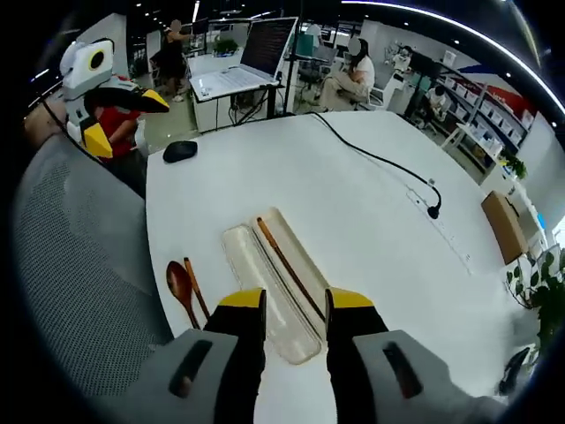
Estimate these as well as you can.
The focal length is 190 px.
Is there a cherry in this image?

no

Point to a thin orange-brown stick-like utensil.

x=196, y=288

